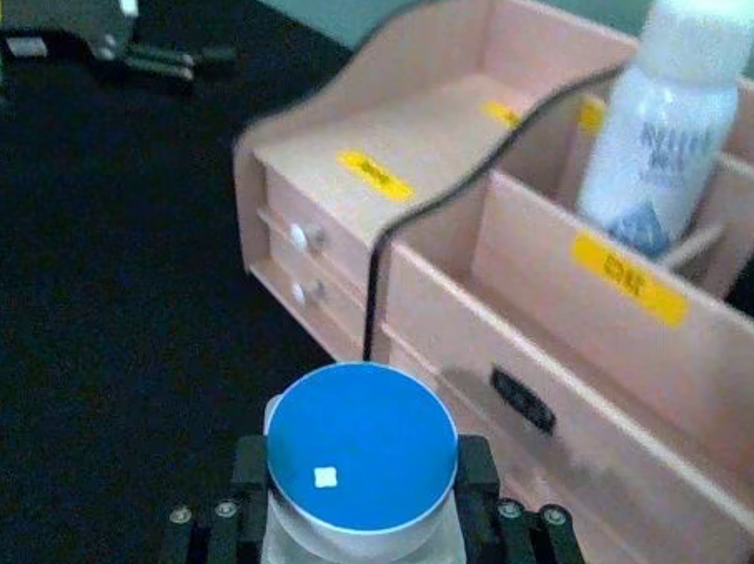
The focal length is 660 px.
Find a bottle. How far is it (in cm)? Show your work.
Position in the image: (674, 100)
Endpoints: (614, 86), (726, 133)
Size in pixels = √((726 − 614)² + (133 − 86)²) = 121 px
Physical size ≈ 4.2 cm
Distance from the camera = focal length × physical size ÷ size in pixels = 660 × 4.2 ÷ 121 = 22.9 cm
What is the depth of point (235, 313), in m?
0.37
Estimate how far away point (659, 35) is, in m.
0.23
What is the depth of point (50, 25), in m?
0.34
